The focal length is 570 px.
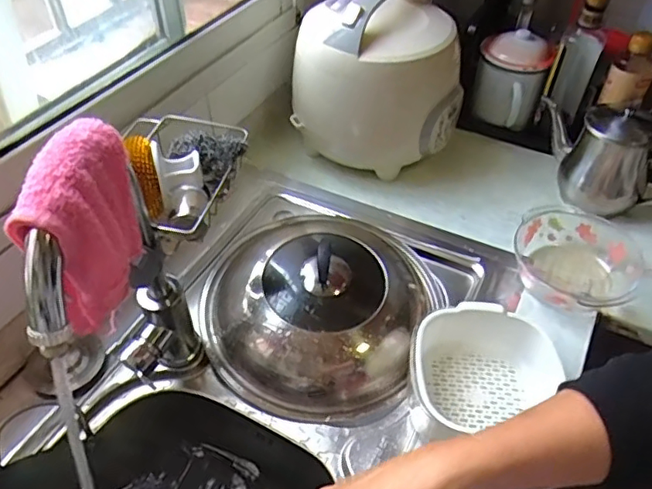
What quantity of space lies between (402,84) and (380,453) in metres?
0.488

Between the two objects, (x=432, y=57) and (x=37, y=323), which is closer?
(x=37, y=323)

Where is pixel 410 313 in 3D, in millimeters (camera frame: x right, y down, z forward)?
(111, 91, 754)

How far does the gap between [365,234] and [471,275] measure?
0.157 meters

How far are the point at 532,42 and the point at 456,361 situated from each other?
0.529m

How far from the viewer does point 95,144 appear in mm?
398

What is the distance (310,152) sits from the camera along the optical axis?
91.0cm

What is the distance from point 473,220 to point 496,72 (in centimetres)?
24.9

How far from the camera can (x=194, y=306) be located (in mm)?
746

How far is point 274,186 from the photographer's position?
34.82 inches

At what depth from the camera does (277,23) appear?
0.884m

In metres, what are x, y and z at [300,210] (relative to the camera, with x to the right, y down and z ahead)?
(-0.038, -0.050, 0.853)

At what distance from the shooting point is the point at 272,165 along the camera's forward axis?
911 millimetres

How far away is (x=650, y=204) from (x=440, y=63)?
0.367 metres

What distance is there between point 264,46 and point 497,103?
1.253 feet

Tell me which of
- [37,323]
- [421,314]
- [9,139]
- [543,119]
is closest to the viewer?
[37,323]

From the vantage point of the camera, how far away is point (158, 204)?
57.4cm

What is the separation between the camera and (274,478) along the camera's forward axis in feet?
2.283

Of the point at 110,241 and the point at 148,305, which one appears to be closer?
the point at 110,241

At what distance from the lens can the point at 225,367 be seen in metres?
0.672

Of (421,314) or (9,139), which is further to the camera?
(421,314)

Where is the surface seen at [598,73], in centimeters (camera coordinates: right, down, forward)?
(41.6, -26.1, 87.7)

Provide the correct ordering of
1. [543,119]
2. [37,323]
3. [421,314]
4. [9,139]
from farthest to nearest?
[543,119]
[421,314]
[9,139]
[37,323]
